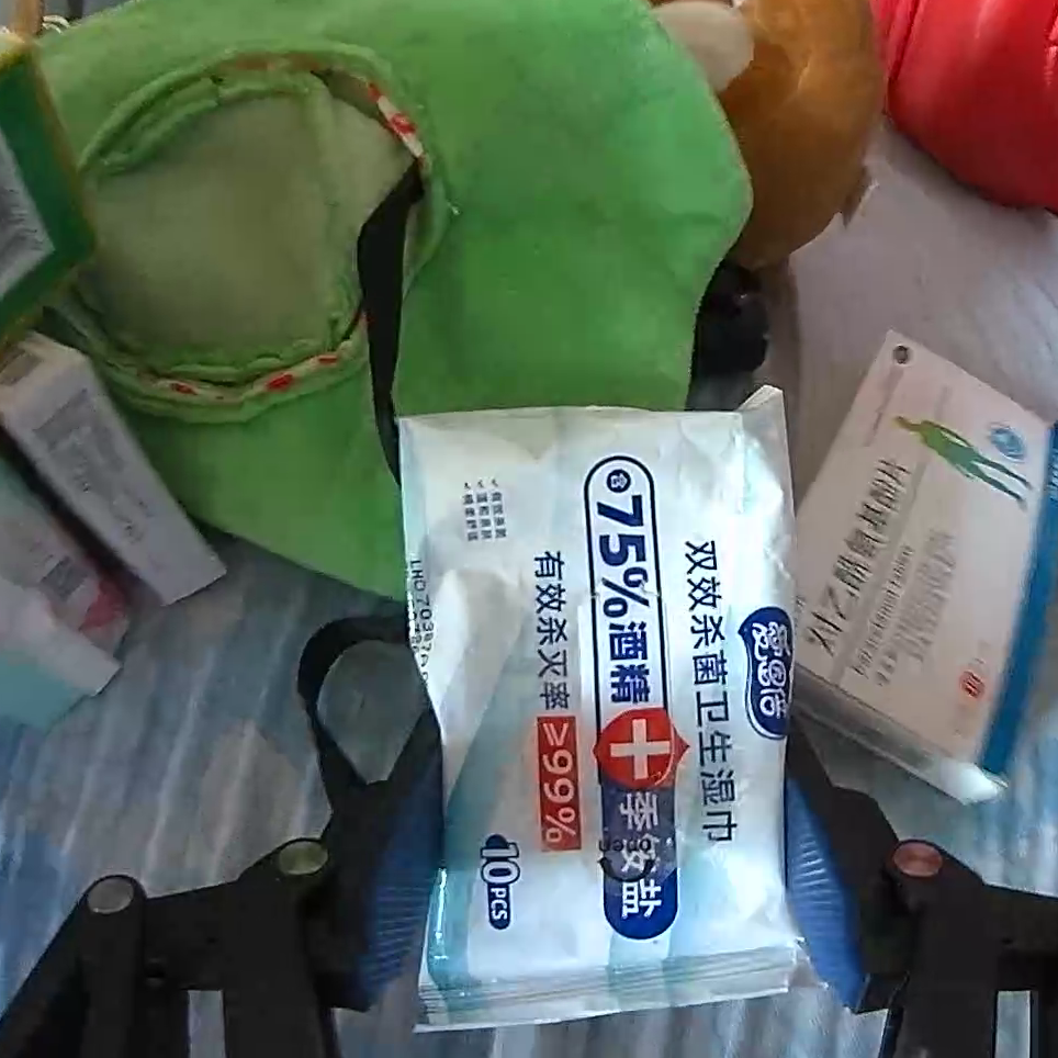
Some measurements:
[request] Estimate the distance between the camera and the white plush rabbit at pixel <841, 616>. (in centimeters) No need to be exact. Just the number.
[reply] no white plush rabbit visible
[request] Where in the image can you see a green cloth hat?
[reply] <394, 168>
